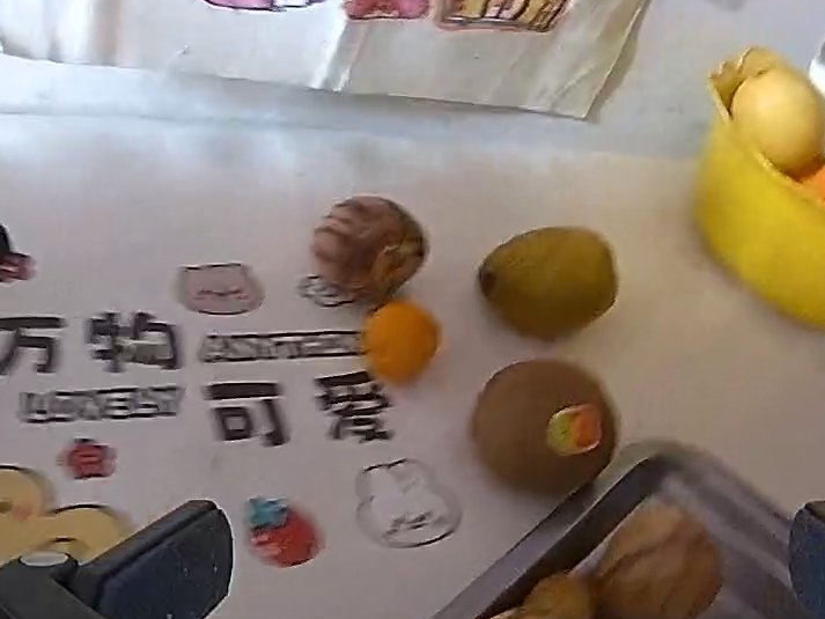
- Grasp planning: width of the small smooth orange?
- 0.035 metres
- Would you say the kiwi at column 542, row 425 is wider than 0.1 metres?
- no
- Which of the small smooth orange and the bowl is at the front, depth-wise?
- the small smooth orange
